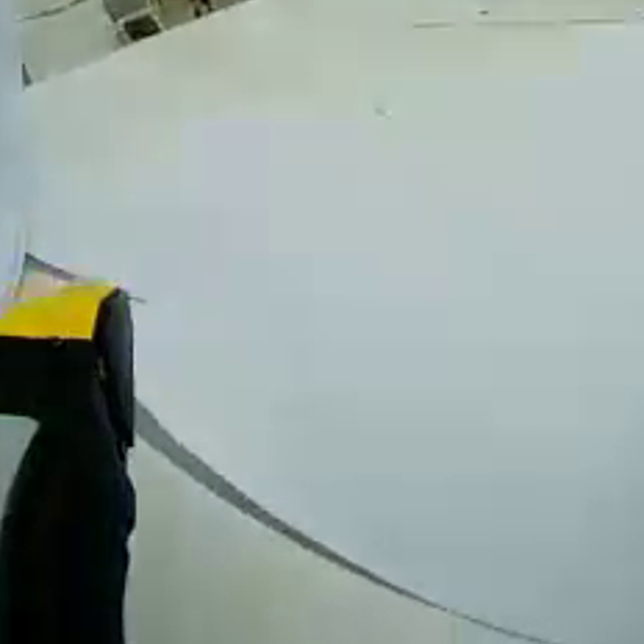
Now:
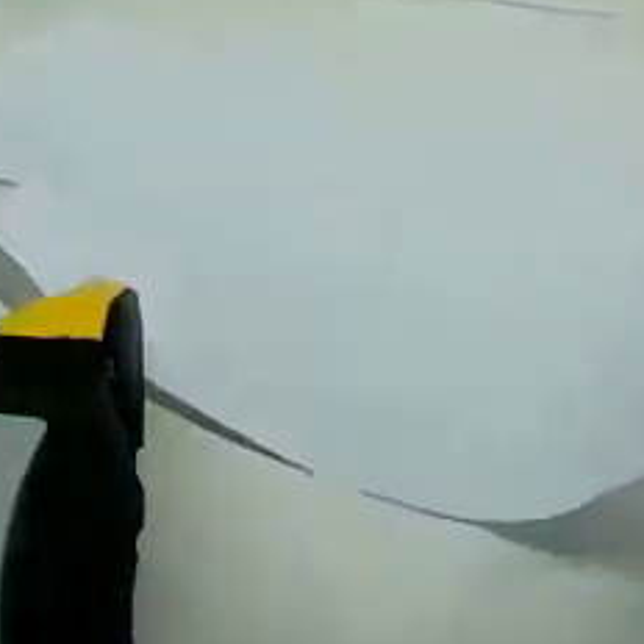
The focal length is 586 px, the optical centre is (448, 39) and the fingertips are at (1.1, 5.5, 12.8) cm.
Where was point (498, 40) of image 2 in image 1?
[637, 65]
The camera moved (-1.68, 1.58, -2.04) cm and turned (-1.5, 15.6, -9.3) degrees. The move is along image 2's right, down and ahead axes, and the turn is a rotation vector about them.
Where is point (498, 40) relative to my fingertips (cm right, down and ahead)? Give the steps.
Match in image 1: (637, 65)
Lens distortion: too large to triangulate
Depth by eye ~ 37.1 cm
Right of the camera = (x - centre x) * depth / focal length = (498 - 448) * 37.1 / 586 = 3.2 cm
Down from the camera = (y - centre y) * depth / focal length = (40 - 39) * 37.1 / 586 = 0.1 cm
From the fingertips = (right, down, depth) - fingertips = (3.2, 0.1, 37.1) - (1.1, 5.5, 12.8) = (2.1, -5.4, 24.3) cm
Between the fingers? no
